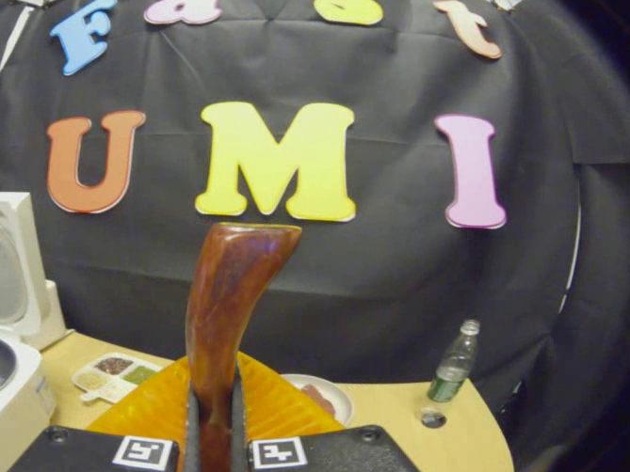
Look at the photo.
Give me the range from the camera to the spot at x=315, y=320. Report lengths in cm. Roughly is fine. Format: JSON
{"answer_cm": 67}
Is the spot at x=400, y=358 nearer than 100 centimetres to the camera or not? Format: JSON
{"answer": true}
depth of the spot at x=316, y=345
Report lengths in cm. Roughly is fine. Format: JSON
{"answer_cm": 68}
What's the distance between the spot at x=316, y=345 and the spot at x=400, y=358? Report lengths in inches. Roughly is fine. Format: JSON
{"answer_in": 9}
